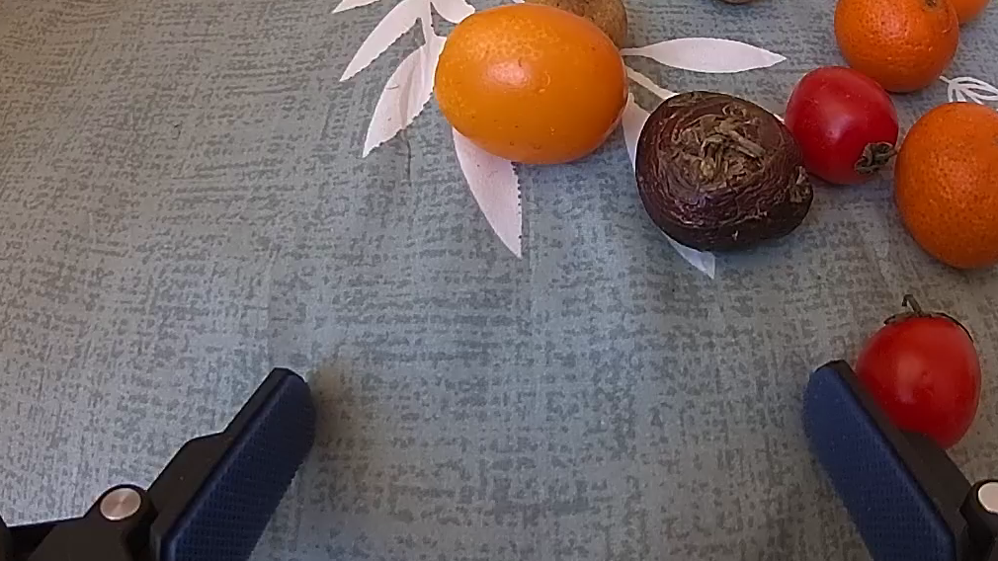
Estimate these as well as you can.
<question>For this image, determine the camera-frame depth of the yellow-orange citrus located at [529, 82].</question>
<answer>12.5 cm</answer>
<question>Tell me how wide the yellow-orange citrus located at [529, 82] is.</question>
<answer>4.2 cm</answer>
